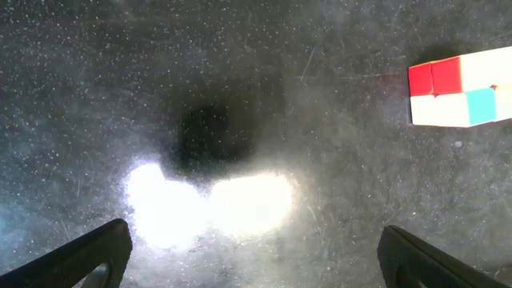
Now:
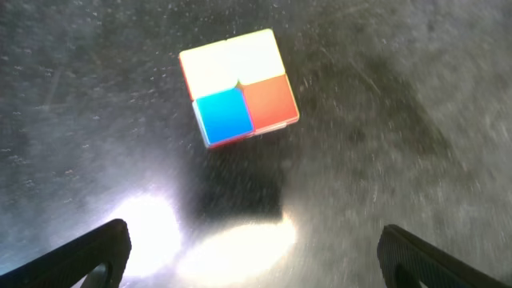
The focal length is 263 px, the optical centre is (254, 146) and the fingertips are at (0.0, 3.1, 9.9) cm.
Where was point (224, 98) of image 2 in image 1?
[484, 93]
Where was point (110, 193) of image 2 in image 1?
[337, 152]
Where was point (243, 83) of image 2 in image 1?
[497, 84]
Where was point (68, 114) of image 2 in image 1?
[316, 85]
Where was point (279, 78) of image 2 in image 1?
out of view
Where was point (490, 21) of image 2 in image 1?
out of view
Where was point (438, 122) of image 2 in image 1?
out of view
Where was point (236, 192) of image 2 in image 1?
[422, 161]
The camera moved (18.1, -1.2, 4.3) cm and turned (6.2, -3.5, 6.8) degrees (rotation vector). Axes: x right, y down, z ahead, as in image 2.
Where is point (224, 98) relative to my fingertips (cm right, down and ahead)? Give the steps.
Same point in image 1: (484, 93)
Lens distortion: small
Without the rotation = (484, 93) rotated by (-6.2, 3.5, -6.8) degrees = (502, 91)
Shift in x = 502 - 224 = 278 px
Pixels from centre = 502 - 254 = 248 px
Depth = (focal length * move right - pixels from centre * move ahead) / shift = (263 * 18.1 - 248 * 4.3) / 278 = (4760.3 - 1066.4) / 278 = 3693.9 / 278 = 13.3 cm
Right of the camera = (x - centre x) * depth / focal length = (224 - 254) * 13.3 / 263 = -1.5 cm
Down from the camera = (y - centre y) * depth / focal length = (98 - 146) * 13.3 / 263 = -2.4 cm
Offset = (right, down, depth) - fingertips = (-1.5, -2.4, 13.3) - (0.0, 3.1, 9.9) = (-1.5, -5.5, 3.4) cm
Between the fingers? no
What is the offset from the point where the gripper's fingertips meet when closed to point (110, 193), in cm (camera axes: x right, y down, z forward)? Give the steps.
Same point in image 1: (337, 152)
Lens distortion: small
Without the rotation = (337, 152) rotated by (-6.2, 3.5, -6.8) degrees = (357, 170)
Shift in x = 357 - 110 = 247 px
Pixels from centre = 357 - 254 = 103 px
Depth = (focal length * move right - pixels from centre * move ahead) / shift = (263 * 18.1 - 103 * 4.3) / 247 = (4760.3 - 442.9) / 247 = 4317.4 / 247 = 17.5 cm
Right of the camera = (x - centre x) * depth / focal length = (110 - 254) * 17.5 / 263 = -9.6 cm
Down from the camera = (y - centre y) * depth / focal length = (193 - 146) * 17.5 / 263 = 3.1 cm
Offset = (right, down, depth) - fingertips = (-9.6, 3.1, 17.5) - (0.0, 3.1, 9.9) = (-9.6, 0.0, 7.6) cm
Between the fingers? no
